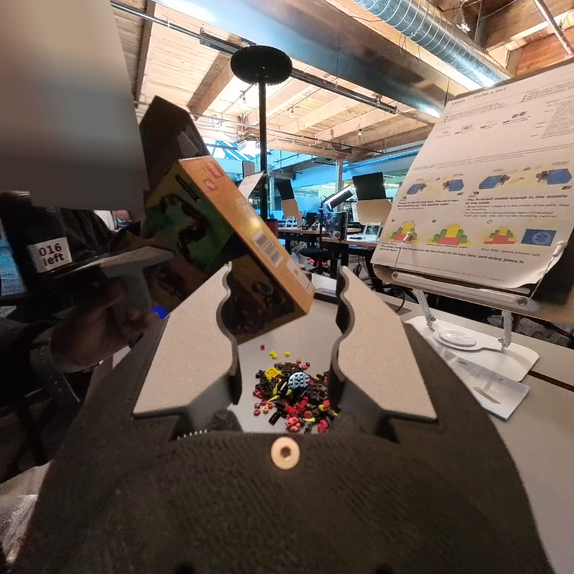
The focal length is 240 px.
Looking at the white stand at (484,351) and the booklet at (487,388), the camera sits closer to the booklet.
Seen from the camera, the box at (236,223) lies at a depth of 19 cm.
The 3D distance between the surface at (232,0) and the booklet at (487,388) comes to 295 cm.
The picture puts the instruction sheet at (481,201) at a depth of 41 cm.
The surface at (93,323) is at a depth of 26 cm.
